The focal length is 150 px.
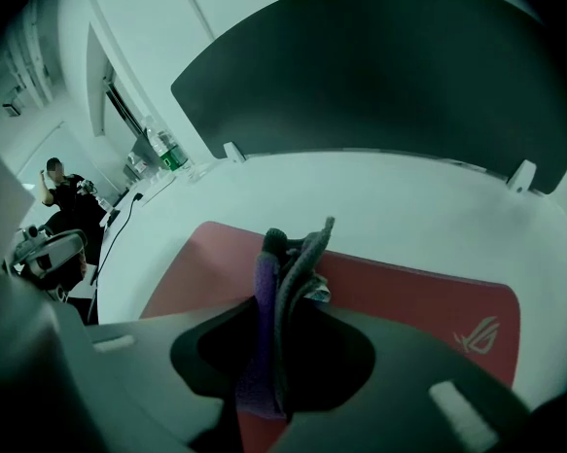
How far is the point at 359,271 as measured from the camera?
0.12 m

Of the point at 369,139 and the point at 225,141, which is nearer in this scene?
the point at 369,139

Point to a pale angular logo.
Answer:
(479, 333)

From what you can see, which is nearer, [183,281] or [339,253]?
[339,253]

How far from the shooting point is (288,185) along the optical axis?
0.23 m

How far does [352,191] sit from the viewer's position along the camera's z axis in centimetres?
18.3

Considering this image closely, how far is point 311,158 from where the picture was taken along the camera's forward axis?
260 millimetres

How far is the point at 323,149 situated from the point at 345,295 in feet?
0.86

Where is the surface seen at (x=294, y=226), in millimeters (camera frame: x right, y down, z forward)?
(13, -1, 178)

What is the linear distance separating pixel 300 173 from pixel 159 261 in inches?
12.13

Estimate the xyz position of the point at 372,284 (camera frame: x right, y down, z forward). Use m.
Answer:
(0.077, 0.050, 0.112)

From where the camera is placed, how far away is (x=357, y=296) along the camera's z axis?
4.36 inches

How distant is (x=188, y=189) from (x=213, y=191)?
0.15 metres

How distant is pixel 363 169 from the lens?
20.2cm

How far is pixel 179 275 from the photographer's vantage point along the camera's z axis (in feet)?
0.60

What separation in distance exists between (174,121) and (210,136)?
0.35m

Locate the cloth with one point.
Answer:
[296, 264]

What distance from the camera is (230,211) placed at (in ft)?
0.78

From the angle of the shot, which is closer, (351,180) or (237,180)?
(351,180)
